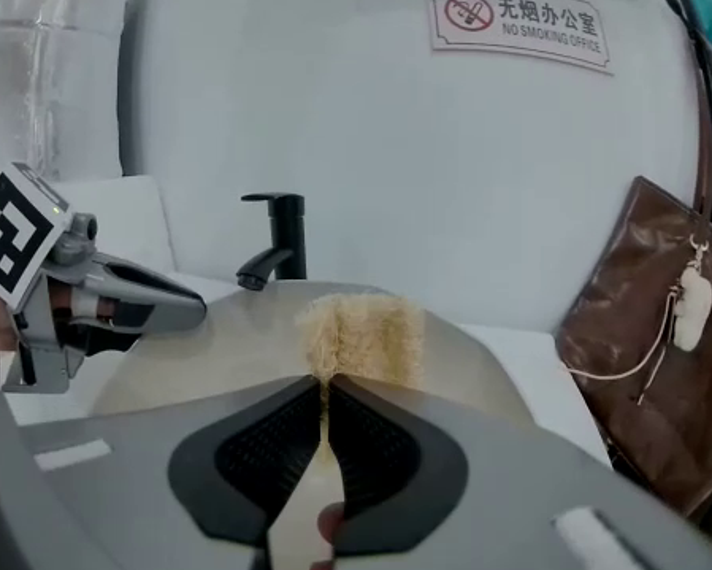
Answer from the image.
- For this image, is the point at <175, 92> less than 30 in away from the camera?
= Yes
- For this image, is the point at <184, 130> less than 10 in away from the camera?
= No
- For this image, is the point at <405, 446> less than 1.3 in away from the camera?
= No
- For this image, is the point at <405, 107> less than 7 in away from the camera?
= No
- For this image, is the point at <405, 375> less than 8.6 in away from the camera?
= Yes
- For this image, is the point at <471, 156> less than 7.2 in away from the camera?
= No
